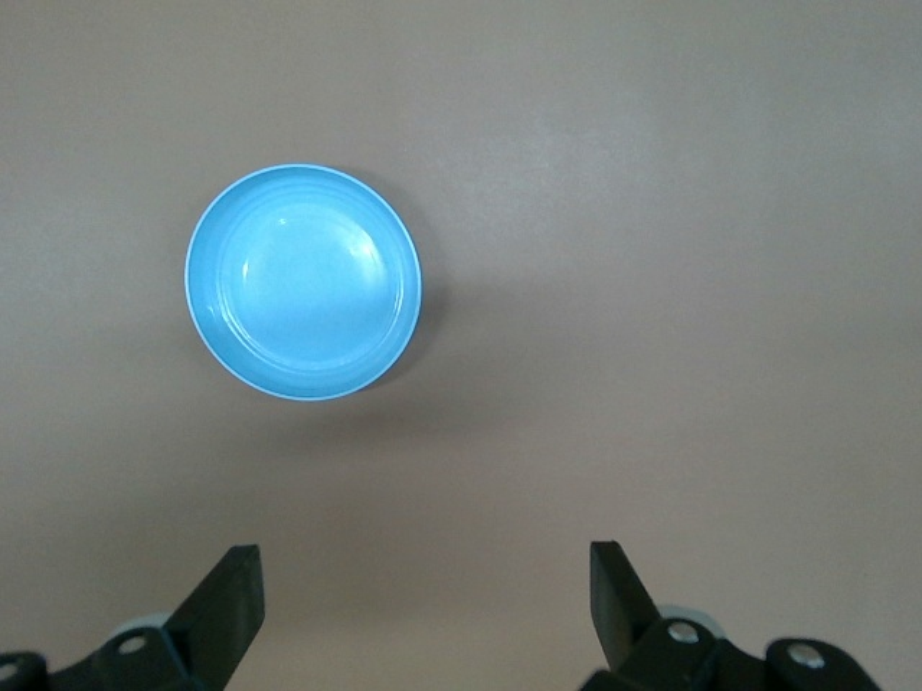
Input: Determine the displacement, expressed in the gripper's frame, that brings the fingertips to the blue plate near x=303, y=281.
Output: 0.125 metres to the left, then 0.080 metres up, then 0.331 metres forward
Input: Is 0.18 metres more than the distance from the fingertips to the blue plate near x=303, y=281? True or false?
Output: False
